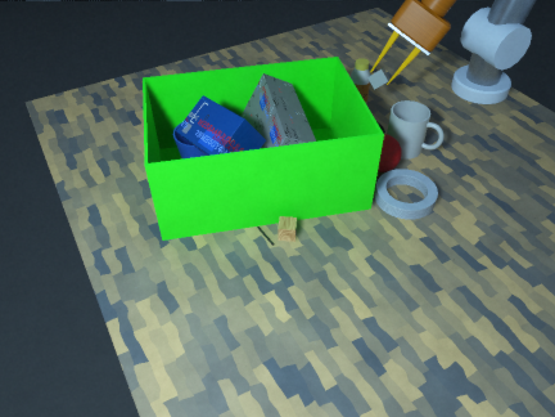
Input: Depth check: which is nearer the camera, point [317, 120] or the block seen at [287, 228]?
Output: Going with the block seen at [287, 228].
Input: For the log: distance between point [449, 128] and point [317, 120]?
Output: It comes to 28.9 centimetres.
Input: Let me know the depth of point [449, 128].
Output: About 111.5 centimetres from the camera.
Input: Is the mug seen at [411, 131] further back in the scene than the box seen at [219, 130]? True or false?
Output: True
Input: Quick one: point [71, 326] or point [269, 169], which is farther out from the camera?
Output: Point [71, 326], I'd say.
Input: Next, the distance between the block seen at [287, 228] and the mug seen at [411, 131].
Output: About 33.0 centimetres apart.
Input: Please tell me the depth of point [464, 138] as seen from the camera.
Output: 108.9 centimetres, roughly.
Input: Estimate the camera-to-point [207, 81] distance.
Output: It's roughly 97.4 centimetres from the lens.
